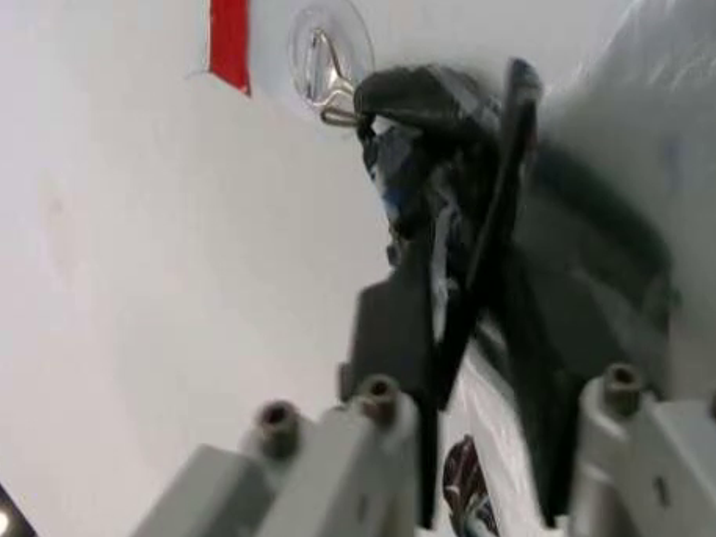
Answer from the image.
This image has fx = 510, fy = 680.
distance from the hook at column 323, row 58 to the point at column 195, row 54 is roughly 79 millimeters
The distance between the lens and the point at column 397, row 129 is 159 millimeters.
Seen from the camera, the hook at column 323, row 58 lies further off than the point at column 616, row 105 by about 57 millimeters.
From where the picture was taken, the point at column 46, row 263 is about 436 millimeters away.
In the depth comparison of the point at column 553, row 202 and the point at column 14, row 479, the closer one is the point at column 553, row 202.
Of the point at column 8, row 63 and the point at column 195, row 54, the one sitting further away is the point at column 8, row 63.
